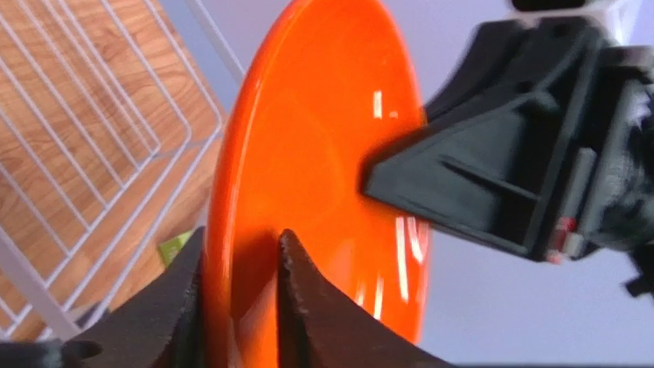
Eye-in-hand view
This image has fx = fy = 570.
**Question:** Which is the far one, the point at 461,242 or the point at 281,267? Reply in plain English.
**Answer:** Looks like the point at 461,242.

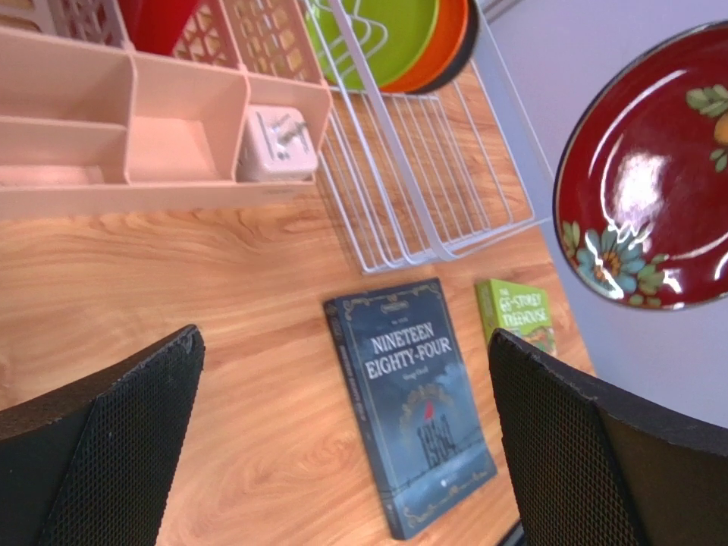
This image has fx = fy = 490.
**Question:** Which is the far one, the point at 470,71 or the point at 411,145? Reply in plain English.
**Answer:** Looks like the point at 470,71.

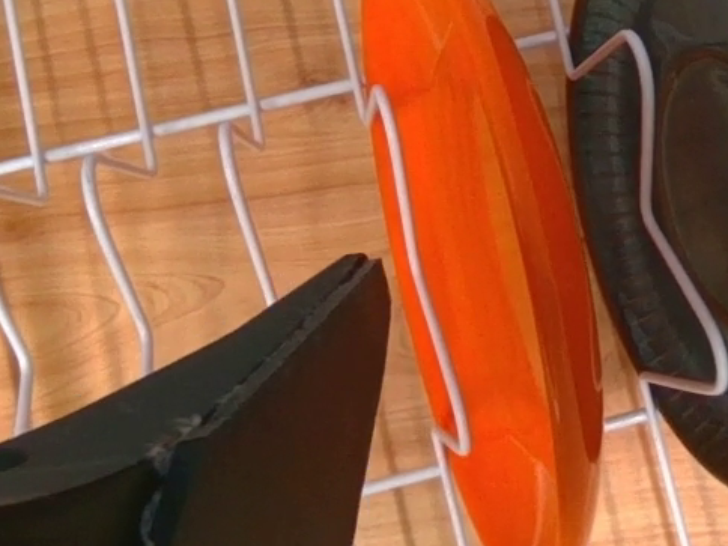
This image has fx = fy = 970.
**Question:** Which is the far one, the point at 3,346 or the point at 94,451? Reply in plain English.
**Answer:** Looks like the point at 3,346.

